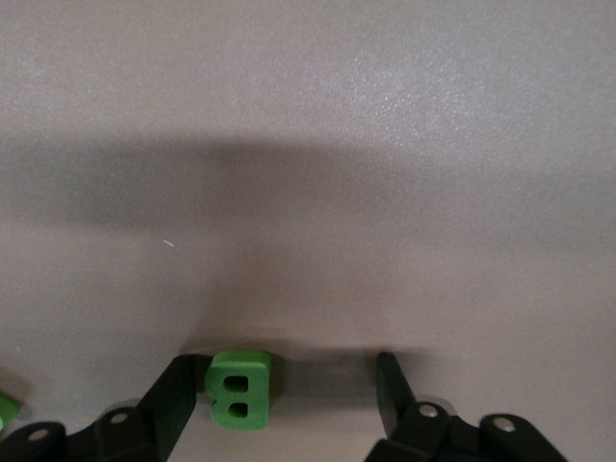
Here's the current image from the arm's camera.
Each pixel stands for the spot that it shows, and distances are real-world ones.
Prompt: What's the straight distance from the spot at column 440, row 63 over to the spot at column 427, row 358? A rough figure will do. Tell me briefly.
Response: approx 0.11 metres

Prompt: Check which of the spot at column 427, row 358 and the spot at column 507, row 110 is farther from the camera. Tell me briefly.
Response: The spot at column 427, row 358 lies farther out.

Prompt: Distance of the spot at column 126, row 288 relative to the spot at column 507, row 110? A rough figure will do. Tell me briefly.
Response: Around 0.15 metres, point to point.

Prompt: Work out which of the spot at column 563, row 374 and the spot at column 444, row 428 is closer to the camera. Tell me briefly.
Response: Going with the spot at column 444, row 428.

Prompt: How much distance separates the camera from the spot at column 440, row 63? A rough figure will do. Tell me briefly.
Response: It's roughly 0.12 metres from the lens.

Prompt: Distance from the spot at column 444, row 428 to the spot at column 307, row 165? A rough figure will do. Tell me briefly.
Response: Roughly 0.09 metres.

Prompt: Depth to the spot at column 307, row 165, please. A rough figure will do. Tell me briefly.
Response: Depth: 0.13 metres.

